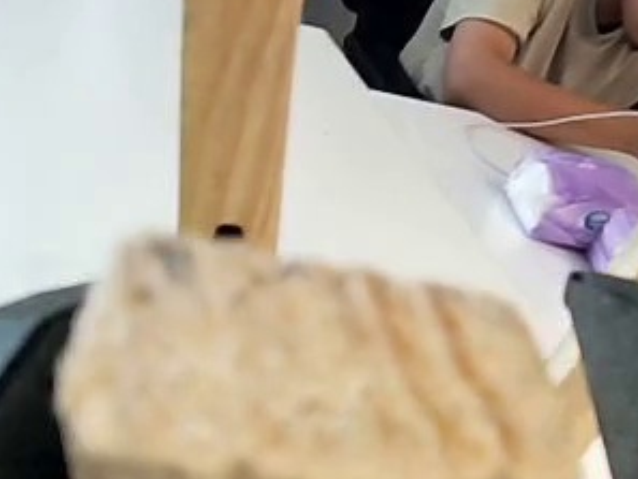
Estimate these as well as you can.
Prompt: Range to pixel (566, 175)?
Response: 67.5 cm

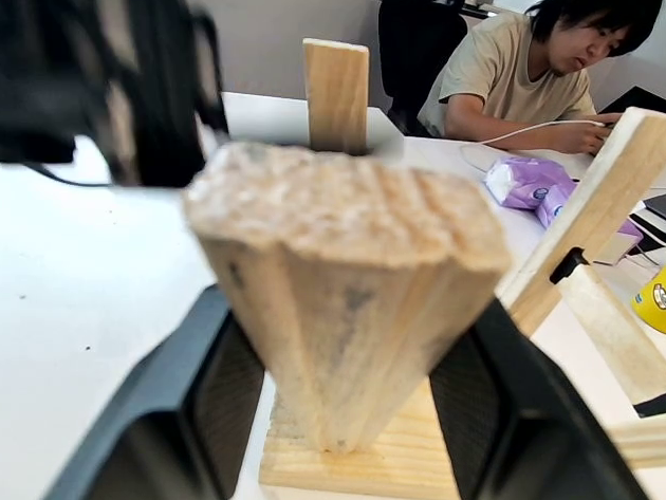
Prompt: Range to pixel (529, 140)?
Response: 78.6 cm

